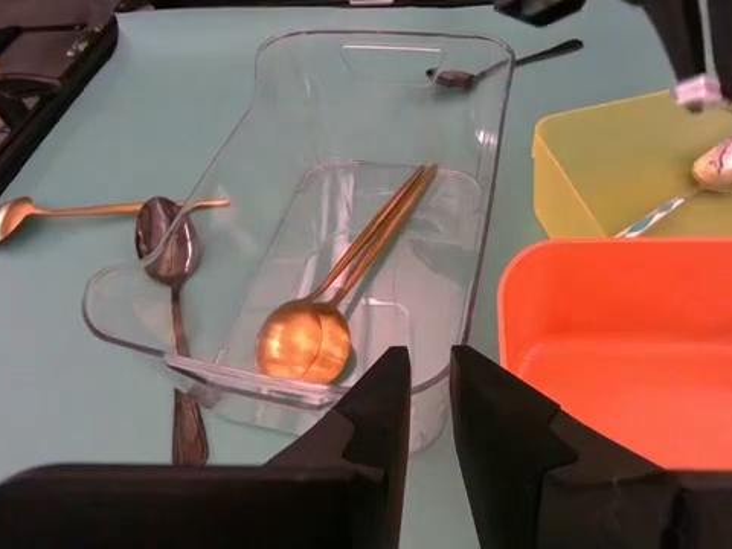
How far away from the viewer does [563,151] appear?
0.334m

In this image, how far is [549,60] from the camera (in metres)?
0.472

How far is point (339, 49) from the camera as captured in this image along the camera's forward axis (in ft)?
1.166

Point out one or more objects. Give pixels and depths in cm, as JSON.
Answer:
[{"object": "copper-gold spoon", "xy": [308, 336], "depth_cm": 28.1}, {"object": "silver-bowled spoon", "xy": [726, 160], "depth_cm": 33.3}]

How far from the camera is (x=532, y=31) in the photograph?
50.1cm

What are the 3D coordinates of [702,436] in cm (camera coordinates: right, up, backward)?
(17.6, -8.5, -25.0)

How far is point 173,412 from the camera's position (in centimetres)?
30.0

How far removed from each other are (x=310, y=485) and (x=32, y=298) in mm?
411

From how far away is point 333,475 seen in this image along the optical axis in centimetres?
3.5

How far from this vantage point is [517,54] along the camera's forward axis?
482mm

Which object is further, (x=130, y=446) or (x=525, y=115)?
(x=525, y=115)

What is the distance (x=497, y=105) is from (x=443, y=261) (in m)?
0.184

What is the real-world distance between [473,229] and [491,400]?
291 millimetres

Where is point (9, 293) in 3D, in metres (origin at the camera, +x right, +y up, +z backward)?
(-0.265, -0.014, -0.373)

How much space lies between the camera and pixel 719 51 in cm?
21.8

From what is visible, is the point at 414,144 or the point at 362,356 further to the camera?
the point at 414,144

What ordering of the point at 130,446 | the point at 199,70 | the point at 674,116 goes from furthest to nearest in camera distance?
the point at 199,70
the point at 674,116
the point at 130,446

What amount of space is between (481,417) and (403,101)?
0.417 metres
